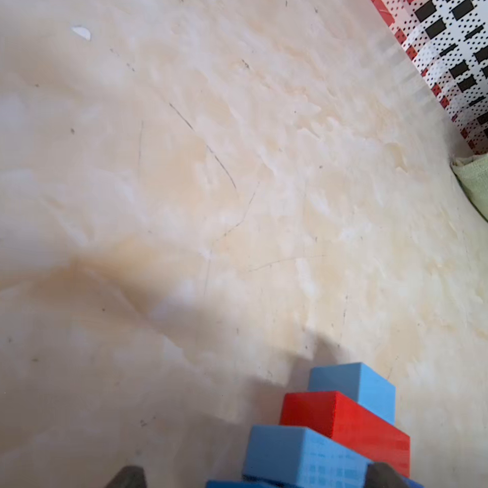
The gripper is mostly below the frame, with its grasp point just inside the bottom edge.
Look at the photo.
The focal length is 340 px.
To be in line with the small blue brick located at <294, 457>, the fingertips should slide 1.5 cm to the right.
The remaining forward travel before the fingers are even with the small blue brick located at <294, 457> is 2.5 cm.
